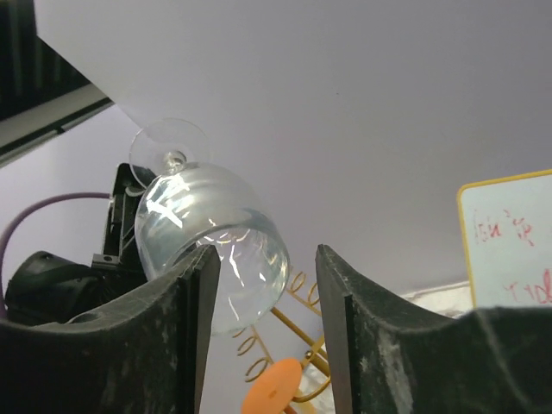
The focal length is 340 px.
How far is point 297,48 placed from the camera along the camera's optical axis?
1.931 ft

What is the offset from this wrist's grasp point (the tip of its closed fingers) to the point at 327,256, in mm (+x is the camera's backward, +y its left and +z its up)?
(26, -23, 2)

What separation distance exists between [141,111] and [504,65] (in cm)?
84.4

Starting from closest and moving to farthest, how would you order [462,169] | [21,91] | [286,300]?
1. [462,169]
2. [286,300]
3. [21,91]

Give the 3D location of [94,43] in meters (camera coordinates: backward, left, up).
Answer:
(-0.851, 0.469, 0.423)

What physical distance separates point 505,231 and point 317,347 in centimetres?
34.9

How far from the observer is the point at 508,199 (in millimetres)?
477

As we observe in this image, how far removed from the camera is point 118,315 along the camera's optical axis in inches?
2.93

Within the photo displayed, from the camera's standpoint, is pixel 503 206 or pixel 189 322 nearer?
pixel 189 322

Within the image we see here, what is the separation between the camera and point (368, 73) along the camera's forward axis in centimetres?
55.8

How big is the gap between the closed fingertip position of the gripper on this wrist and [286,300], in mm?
939

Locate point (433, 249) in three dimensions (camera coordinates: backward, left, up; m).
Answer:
(-0.740, -0.340, -0.088)

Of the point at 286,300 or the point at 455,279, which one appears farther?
the point at 286,300

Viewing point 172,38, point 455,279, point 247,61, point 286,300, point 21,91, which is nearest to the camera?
point 247,61

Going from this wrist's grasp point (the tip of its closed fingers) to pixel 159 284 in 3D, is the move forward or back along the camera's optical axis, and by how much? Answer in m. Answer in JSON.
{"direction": "back", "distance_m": 0.051}

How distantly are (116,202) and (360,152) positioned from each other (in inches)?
19.35

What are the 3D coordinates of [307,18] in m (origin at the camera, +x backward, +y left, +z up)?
(-0.546, -0.047, 0.311)

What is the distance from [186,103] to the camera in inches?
32.40

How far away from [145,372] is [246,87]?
0.696 m

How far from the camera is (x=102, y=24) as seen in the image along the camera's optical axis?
789 mm

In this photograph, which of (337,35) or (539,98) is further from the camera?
(337,35)

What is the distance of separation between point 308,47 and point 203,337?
56.8cm

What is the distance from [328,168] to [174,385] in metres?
0.675

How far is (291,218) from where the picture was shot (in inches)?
35.95

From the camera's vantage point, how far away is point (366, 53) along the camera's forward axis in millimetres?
539

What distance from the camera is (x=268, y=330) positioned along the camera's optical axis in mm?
979

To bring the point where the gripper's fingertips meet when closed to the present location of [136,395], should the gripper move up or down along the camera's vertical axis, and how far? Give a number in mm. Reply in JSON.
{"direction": "down", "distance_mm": 18}
